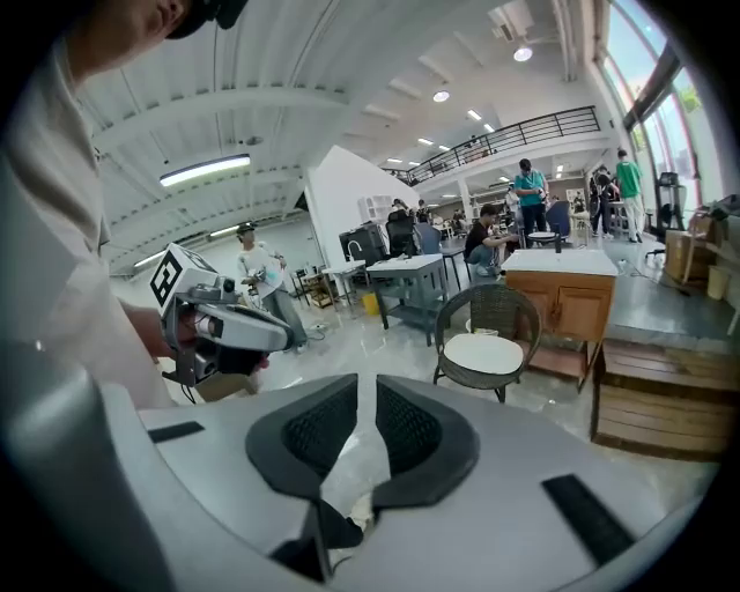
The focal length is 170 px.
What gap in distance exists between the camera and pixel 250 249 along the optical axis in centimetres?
184.8

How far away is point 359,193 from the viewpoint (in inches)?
163.07

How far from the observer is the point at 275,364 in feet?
6.309

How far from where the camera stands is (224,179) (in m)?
2.333

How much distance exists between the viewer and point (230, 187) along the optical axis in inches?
104.64

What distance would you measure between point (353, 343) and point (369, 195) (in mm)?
4088

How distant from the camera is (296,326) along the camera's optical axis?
6.929 ft

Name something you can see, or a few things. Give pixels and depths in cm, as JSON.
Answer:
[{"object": "cushion", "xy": [485, 354], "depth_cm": 77.3}]

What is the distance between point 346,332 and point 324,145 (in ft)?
9.618

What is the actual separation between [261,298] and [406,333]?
1765 millimetres

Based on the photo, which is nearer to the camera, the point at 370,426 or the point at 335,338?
the point at 370,426

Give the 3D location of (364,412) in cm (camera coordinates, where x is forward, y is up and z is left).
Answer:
(110.3, -85.5, 3.1)

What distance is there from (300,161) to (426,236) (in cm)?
288.4

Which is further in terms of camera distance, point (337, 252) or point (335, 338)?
point (337, 252)

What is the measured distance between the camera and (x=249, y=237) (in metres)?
1.812

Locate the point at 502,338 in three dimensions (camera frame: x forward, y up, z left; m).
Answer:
(0.829, -0.257, -0.754)

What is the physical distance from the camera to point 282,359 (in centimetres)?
203.1
